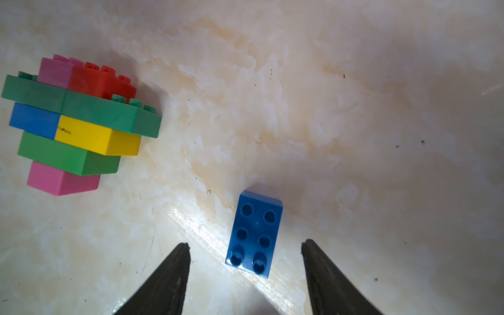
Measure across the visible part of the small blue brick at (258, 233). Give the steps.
Actual span ≈ 3.1 cm
Endpoints: (232, 228), (276, 238)
Apparent span = √((276 - 232)² + (238 - 228)²) = 45 px
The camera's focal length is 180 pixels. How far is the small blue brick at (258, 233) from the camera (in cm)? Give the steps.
Distance from the camera = focal length × actual span / apparent span = 180 × 3.1 / 45 = 12.4 cm
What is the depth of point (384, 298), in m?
0.128
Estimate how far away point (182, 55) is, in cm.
16.3
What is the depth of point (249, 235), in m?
0.123
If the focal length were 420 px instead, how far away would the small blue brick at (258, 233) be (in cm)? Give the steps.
Distance from the camera = focal length × actual span / apparent span = 420 × 3.1 / 45 = 28.9 cm
